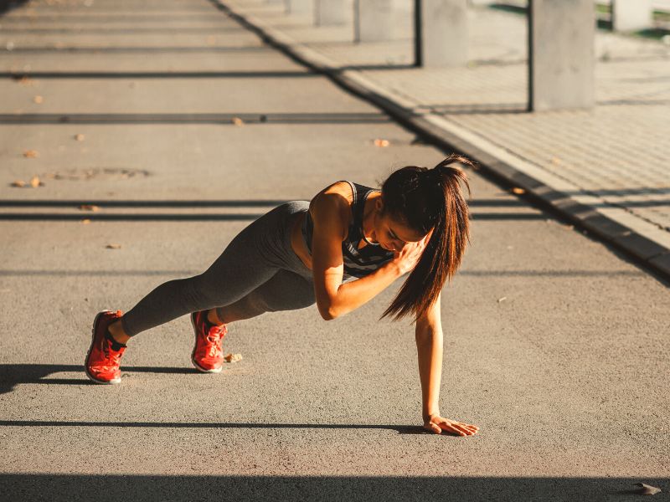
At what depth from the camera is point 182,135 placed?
1280cm

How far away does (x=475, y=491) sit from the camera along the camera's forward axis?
13.2 ft

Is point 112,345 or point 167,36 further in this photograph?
point 167,36

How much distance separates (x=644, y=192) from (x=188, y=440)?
5.43 m

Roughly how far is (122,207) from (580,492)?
19.1 feet

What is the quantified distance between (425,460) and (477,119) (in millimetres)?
9195

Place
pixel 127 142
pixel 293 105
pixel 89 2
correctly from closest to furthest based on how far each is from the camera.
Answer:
pixel 127 142
pixel 293 105
pixel 89 2

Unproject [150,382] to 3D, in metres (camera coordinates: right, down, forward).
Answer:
(-0.84, 0.60, 5.18)

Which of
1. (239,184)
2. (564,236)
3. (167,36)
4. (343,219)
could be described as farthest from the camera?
(167,36)

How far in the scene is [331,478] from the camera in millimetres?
4156

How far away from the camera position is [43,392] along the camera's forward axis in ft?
16.7

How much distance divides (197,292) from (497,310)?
216cm

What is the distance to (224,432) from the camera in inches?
181

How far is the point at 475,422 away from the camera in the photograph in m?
4.71

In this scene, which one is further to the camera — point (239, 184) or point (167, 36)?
point (167, 36)

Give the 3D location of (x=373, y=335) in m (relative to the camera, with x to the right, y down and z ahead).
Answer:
(0.20, 0.44, 5.92)

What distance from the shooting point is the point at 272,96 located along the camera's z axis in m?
16.1

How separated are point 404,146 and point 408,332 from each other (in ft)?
19.8

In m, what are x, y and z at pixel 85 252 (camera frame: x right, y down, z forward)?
(-1.70, 0.01, 7.74)

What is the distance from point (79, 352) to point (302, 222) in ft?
5.86

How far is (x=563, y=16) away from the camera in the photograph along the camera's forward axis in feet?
43.7

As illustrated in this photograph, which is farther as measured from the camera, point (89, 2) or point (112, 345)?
point (89, 2)

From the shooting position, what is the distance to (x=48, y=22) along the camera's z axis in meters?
31.5
